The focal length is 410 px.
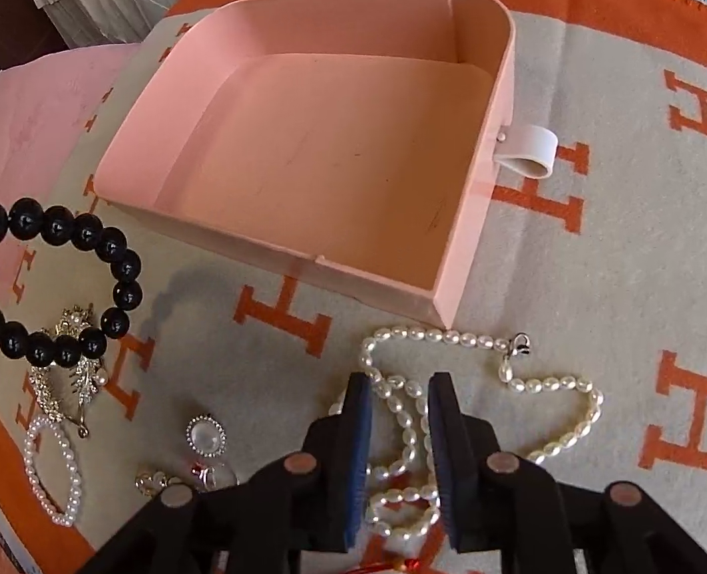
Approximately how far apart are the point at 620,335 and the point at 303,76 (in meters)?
0.199

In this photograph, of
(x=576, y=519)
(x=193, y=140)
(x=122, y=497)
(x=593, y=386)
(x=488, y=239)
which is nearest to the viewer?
(x=576, y=519)

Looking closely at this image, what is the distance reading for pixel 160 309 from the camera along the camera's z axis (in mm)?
190

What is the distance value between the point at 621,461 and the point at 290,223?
0.165 m

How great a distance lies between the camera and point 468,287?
0.147 metres

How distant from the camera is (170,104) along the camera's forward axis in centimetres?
19.5

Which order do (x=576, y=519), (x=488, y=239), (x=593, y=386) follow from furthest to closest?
(x=488, y=239), (x=593, y=386), (x=576, y=519)

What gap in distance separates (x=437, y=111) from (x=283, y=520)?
0.555 feet

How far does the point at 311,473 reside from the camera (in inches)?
3.03

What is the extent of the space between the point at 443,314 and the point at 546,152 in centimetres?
6.6

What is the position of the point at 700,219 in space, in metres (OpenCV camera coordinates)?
(0.144, -0.028, 0.122)

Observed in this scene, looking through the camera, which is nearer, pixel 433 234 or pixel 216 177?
pixel 433 234

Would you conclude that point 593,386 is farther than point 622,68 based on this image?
No

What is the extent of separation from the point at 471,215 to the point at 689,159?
0.118m

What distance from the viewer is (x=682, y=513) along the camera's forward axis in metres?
0.097

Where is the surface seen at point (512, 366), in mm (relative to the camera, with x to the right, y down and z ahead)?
(56, 29, 135)

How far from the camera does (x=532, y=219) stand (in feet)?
0.479

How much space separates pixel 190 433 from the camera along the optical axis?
6.29 inches

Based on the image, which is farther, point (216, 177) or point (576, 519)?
point (216, 177)

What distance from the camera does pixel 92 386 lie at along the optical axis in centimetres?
19.3

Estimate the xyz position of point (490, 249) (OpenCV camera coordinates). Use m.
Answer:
(0.052, -0.014, 0.148)

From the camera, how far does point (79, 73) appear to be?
595 millimetres

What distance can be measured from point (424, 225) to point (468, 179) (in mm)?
52
